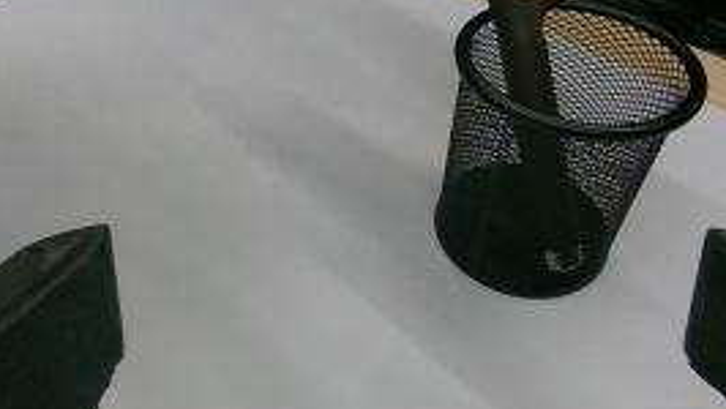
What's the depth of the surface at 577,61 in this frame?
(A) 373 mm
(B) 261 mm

B

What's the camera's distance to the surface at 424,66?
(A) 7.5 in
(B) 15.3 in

B

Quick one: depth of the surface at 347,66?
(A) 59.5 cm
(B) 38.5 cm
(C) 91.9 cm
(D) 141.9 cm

B

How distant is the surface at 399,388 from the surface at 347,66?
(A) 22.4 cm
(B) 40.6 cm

A

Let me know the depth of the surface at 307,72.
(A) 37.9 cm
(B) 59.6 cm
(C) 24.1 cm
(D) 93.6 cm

A

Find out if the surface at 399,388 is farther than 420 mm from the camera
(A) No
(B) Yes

A

